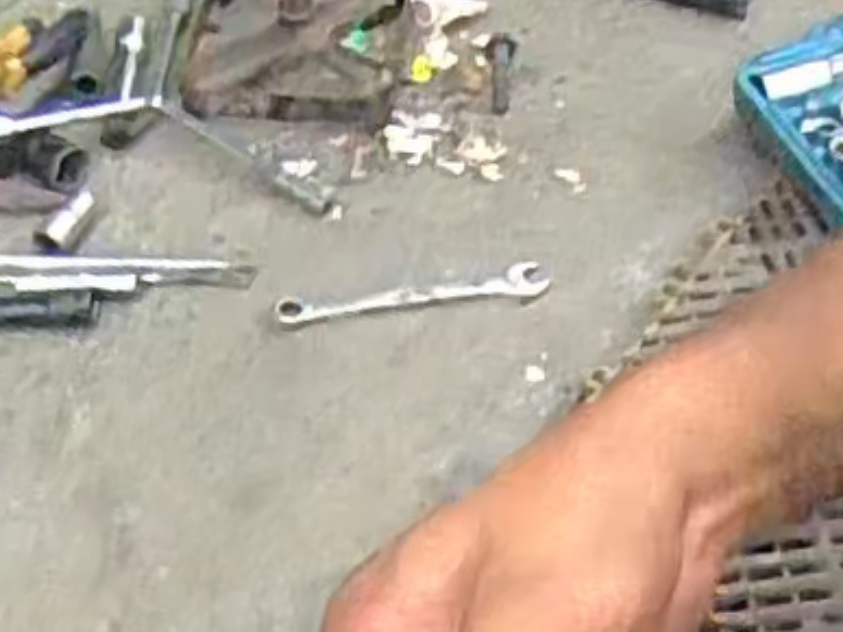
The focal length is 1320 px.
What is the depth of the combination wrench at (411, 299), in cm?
71.5
